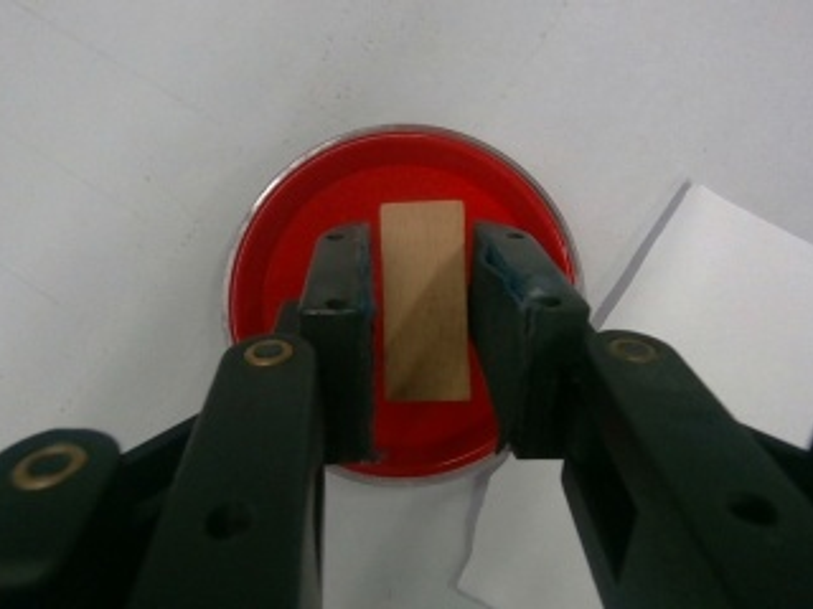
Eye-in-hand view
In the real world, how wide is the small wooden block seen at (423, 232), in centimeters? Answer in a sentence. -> Width-wise, the small wooden block seen at (423, 232) comes in at 1.3 cm.
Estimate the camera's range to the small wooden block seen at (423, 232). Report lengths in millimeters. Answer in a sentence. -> The range from the camera to the small wooden block seen at (423, 232) is 88 mm.
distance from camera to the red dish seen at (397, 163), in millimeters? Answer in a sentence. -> From where the picture was taken, the red dish seen at (397, 163) is about 123 mm away.
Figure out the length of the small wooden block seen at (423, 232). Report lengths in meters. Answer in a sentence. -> The object referred to as the small wooden block seen at (423, 232) is roughly 0.032 m long.
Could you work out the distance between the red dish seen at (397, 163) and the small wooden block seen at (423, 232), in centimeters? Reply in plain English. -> Straight-line distance, the red dish seen at (397, 163) to the small wooden block seen at (423, 232): 4.0 cm.
